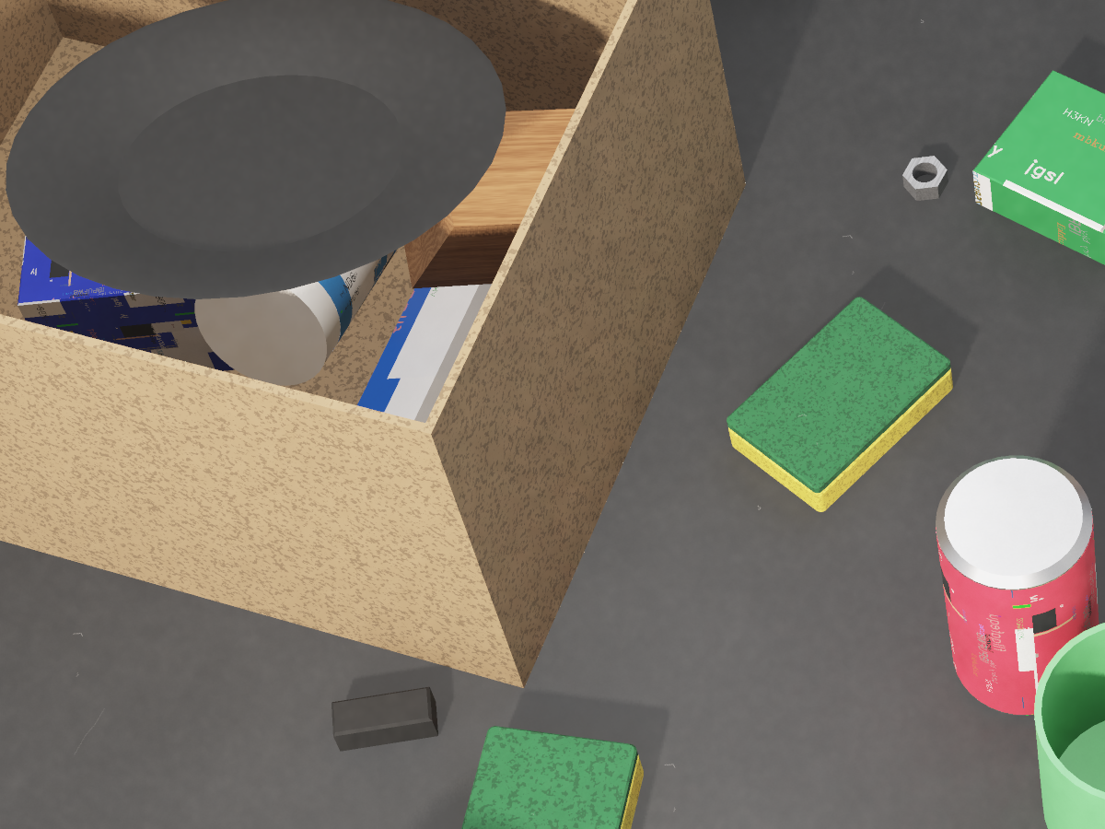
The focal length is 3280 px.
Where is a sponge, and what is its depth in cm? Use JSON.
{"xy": [840, 403], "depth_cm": 154.8}
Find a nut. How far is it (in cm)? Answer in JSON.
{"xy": [925, 169], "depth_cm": 163.8}
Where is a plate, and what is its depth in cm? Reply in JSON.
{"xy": [255, 146], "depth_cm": 151.1}
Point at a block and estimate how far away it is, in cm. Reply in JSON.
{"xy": [384, 718], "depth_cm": 150.3}
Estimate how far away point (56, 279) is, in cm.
160.0
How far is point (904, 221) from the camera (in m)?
1.63
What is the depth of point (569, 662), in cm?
152.4
